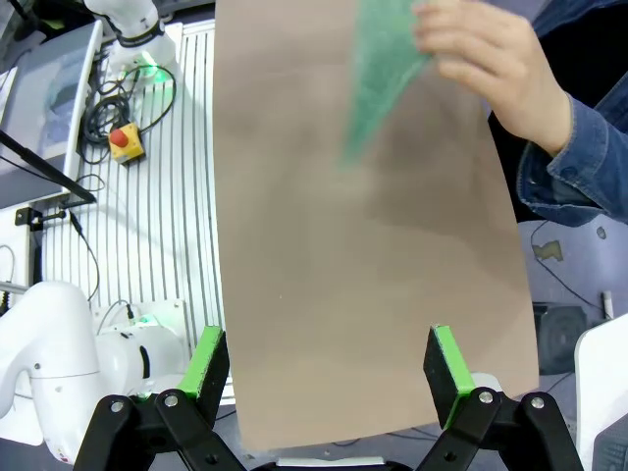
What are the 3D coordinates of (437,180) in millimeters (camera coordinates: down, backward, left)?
(-125, -674, -240)

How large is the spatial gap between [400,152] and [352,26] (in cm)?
35.7

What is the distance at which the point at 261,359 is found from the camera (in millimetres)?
591

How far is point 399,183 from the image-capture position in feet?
2.194

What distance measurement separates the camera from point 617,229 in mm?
1636

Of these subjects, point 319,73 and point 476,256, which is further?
point 319,73

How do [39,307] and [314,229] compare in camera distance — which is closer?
[39,307]

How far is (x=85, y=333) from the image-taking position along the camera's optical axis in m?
0.372

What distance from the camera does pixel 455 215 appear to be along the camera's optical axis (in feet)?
2.170

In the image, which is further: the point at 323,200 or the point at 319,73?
the point at 319,73

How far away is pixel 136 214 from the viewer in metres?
0.778

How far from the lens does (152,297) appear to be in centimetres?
73.9

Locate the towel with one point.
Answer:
(378, 69)

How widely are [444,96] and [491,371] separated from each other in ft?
1.937

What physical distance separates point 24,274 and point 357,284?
0.811 meters

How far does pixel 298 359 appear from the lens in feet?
1.949

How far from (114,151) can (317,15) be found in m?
0.595

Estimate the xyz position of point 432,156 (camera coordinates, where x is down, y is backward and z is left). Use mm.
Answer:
(-176, -684, -235)
